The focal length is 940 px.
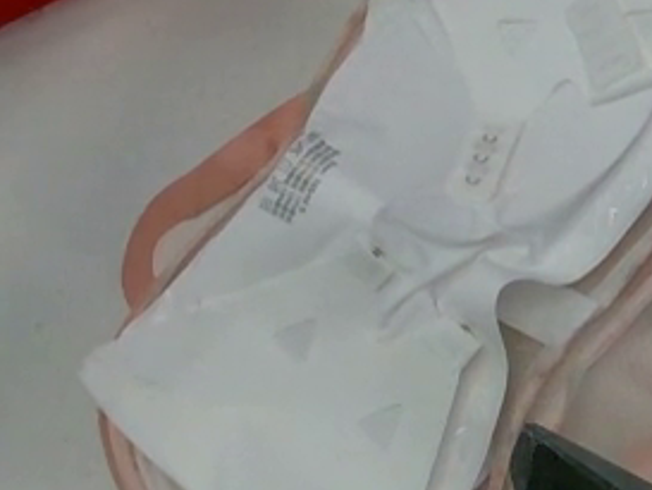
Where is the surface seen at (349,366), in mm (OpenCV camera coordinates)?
(9, 48, 372)

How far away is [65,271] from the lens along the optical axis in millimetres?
492

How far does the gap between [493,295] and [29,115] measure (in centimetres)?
32.7

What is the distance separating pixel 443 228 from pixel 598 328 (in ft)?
0.223

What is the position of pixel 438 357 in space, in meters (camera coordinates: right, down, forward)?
(0.041, 0.042, 0.356)

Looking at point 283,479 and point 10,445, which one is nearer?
point 283,479

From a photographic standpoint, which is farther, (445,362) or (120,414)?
(120,414)

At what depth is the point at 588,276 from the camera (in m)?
0.362

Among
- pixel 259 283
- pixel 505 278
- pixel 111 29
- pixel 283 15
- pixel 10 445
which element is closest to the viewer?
pixel 505 278

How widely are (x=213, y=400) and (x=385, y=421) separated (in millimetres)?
73

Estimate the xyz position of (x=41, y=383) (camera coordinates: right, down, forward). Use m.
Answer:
(-0.145, 0.071, 0.466)

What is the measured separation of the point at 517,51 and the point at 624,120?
0.189 feet

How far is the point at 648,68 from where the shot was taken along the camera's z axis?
37.3cm

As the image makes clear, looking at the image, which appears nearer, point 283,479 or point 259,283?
point 283,479

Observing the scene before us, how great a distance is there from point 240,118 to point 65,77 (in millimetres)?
135

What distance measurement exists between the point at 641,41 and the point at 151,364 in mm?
233

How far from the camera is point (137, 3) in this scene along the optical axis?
0.557 m

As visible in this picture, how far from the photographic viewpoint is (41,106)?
554 mm

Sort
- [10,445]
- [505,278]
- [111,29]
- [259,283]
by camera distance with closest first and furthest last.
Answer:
[505,278], [259,283], [10,445], [111,29]

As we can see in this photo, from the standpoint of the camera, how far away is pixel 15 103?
1.851 ft

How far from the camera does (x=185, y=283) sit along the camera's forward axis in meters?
0.401

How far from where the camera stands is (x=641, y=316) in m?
0.362

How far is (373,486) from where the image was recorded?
1.134 ft
